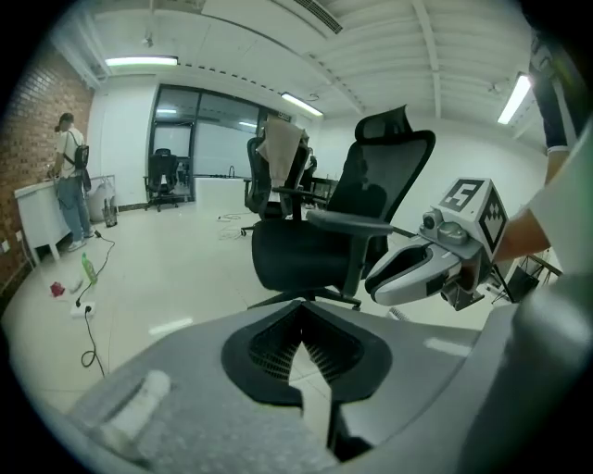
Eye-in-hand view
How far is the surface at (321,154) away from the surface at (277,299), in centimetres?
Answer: 410.5
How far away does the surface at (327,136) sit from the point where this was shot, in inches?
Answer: 138.3
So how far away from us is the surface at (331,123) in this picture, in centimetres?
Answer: 336.1
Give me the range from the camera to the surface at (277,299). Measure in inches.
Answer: 26.1
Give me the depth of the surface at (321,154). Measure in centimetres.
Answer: 371.8
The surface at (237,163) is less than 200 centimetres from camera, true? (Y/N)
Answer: N
